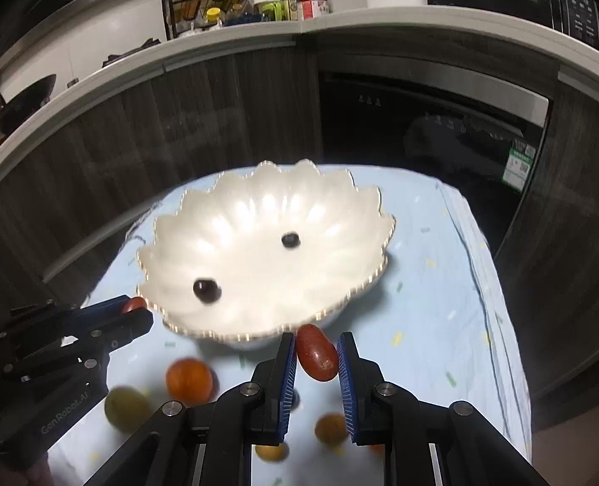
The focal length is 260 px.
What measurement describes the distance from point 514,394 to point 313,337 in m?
0.208

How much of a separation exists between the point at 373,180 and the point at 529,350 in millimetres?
505

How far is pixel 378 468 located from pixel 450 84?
53.5cm

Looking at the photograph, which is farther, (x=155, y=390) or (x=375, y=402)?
(x=155, y=390)

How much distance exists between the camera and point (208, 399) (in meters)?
0.190

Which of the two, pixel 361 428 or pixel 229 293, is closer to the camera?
pixel 361 428

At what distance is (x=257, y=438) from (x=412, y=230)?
12.62 inches

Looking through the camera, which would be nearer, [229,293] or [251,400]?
[251,400]

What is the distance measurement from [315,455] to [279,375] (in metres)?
0.136

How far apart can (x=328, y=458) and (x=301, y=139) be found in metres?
0.795

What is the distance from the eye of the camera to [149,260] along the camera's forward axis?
0.259 metres

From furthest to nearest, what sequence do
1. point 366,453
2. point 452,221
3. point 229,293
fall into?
point 452,221 > point 229,293 > point 366,453

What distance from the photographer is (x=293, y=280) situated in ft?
0.922

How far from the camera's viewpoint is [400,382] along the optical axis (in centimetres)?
18.2

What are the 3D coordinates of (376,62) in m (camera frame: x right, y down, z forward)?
(0.155, -0.397, 0.441)

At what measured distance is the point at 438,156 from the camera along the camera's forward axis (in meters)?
0.440

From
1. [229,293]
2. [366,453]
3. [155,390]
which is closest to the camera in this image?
[366,453]

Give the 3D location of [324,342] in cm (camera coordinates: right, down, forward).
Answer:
(1.1, 4.4, 10.7)

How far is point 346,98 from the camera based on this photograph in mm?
580

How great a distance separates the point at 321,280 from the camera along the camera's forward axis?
275mm

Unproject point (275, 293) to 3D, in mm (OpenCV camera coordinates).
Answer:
(-26, 53, 270)

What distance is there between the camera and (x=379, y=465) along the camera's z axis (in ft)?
0.432

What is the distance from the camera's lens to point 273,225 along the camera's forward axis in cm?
36.0
